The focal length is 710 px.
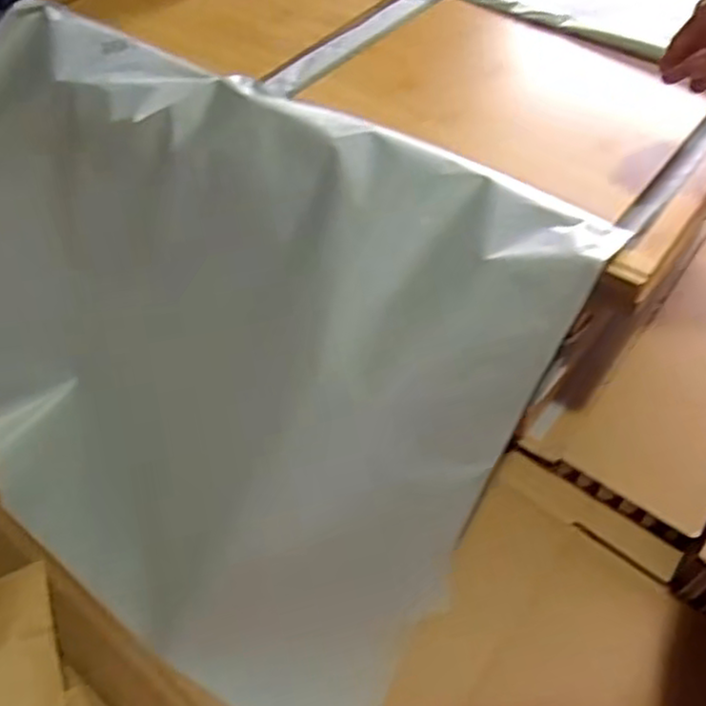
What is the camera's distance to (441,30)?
67.7 cm

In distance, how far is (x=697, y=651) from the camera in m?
0.488

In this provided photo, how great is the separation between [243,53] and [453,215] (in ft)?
1.054

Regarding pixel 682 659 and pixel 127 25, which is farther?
pixel 127 25

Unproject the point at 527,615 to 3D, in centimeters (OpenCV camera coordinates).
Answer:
(12.2, 18.3, 51.1)

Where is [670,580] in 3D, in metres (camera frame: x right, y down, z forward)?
(0.224, 0.160, 0.512)

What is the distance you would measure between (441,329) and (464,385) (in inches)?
1.53

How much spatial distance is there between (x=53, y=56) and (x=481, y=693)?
648 mm

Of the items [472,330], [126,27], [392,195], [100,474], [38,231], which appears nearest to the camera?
[472,330]

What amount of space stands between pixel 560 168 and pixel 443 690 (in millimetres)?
391

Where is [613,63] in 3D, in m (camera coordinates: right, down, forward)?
(0.239, -0.266, 0.628)

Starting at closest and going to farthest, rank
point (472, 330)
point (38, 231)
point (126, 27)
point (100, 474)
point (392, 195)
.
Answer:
point (472, 330) → point (392, 195) → point (100, 474) → point (38, 231) → point (126, 27)

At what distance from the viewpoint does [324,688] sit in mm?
474

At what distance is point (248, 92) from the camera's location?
1.899 feet

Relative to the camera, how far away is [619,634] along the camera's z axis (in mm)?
497

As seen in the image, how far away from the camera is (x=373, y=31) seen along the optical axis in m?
0.687

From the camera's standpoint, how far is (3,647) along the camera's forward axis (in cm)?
49.1

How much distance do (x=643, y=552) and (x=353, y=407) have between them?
0.248m

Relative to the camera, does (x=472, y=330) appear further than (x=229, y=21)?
No

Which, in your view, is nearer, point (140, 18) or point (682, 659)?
point (682, 659)

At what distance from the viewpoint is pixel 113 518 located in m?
0.542

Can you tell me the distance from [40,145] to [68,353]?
0.195 meters

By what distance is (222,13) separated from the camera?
2.338 feet
